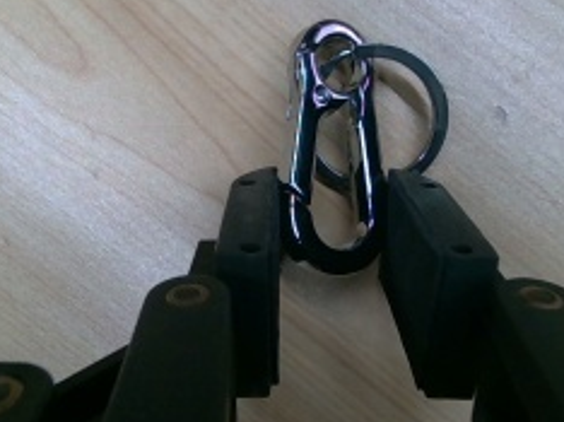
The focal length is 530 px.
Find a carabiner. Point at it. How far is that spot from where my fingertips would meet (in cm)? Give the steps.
Where the fingertips would meet: pixel (329, 225), depth ≈ 11.2 cm
Carabiner: pixel (316, 100), depth ≈ 9.3 cm
Forward = object depth - fingertip depth = 9.3 - 11.2 = -1.9 cm
Right of the fingertips ≈ -0.4 cm
Down from the fingertips ≈ -2.3 cm
Distance = √(forward² + right² + down²) = √((-1.9)² + (-0.4)² + (-2.3)²) = 3.0 cm
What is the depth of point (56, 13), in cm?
10.9
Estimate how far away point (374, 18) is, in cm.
10.9
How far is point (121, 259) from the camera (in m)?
0.112
